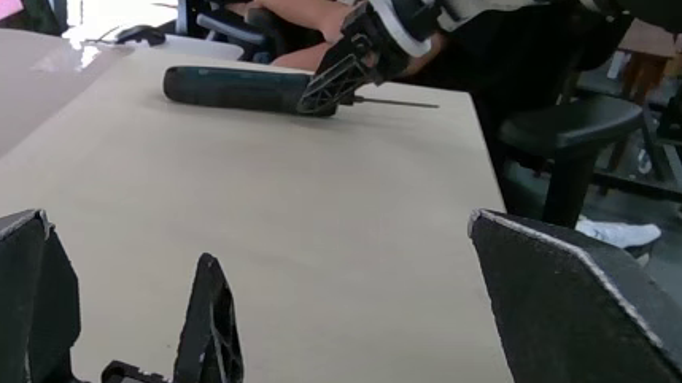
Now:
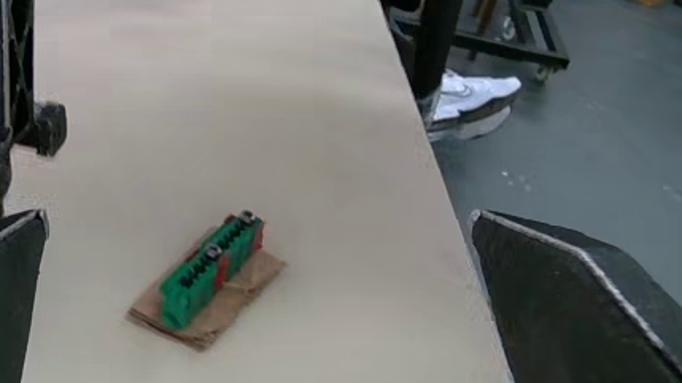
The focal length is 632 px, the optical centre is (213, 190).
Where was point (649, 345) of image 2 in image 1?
on the gripper
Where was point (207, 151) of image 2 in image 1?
out of view
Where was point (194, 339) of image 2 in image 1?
out of view
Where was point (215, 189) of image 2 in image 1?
out of view
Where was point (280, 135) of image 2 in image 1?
out of view
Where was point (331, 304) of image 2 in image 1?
out of view
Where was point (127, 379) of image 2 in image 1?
out of view
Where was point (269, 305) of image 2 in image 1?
out of view
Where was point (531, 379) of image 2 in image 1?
on the gripper
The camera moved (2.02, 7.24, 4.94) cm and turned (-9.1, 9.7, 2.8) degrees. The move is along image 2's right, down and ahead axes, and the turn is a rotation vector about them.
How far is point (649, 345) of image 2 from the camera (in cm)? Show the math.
Match in image 1: it moves with the camera, so can't triangulate
Depth ~ 6.2 cm
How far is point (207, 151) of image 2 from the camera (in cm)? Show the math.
Match in image 1: out of view, so can't triangulate
Depth ~ 27.3 cm
